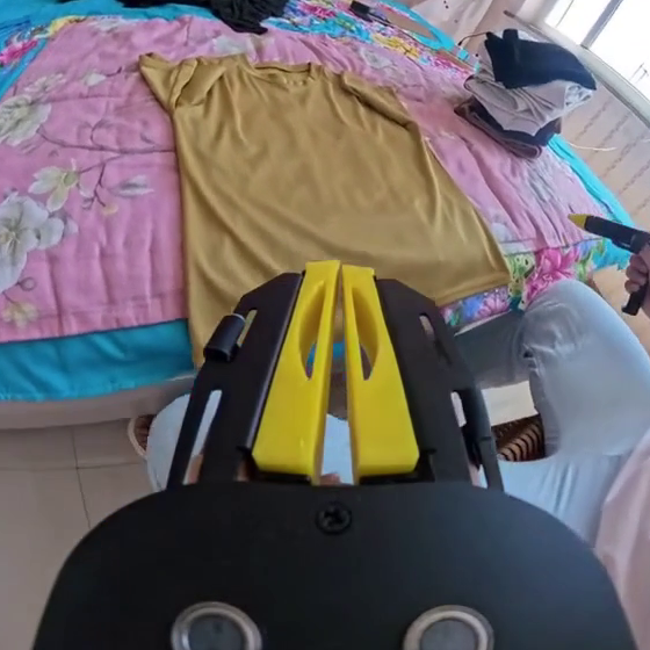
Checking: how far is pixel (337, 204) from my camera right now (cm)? 46.2 cm
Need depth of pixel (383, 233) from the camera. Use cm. 47.0 cm
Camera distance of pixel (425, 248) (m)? 0.484 m
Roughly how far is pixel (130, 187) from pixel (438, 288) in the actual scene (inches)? 18.9 in
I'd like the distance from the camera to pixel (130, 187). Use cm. 36.5 cm
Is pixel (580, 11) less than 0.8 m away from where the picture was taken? no
